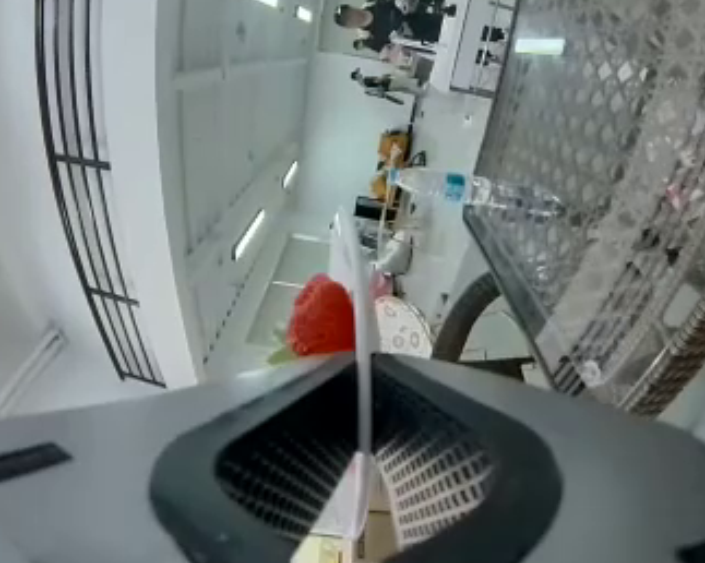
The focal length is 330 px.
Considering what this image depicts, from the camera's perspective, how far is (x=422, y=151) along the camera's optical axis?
15.840 feet

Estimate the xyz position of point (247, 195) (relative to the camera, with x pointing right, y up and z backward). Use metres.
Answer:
(-1.418, 1.103, -4.223)

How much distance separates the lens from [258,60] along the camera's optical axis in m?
3.483

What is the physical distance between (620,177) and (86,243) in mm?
3515

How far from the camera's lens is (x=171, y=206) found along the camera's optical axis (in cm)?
224.5

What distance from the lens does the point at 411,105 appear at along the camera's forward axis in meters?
5.248

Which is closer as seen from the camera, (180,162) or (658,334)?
(658,334)

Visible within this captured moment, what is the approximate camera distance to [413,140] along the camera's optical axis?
5577 mm

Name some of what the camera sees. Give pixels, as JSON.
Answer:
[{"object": "strawberry", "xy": [321, 317]}, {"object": "plate", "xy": [367, 284]}]

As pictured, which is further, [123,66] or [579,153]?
[123,66]

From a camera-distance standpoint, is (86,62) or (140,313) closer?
(86,62)

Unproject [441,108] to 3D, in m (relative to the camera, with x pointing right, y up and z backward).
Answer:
(1.244, 2.336, -3.982)

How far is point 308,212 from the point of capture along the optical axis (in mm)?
6623

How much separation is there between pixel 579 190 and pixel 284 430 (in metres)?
0.455

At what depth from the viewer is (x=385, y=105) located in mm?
5266

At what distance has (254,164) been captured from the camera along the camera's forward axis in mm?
4335

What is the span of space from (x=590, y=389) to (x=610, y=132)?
30.8cm

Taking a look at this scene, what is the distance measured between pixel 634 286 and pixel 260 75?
448.4cm
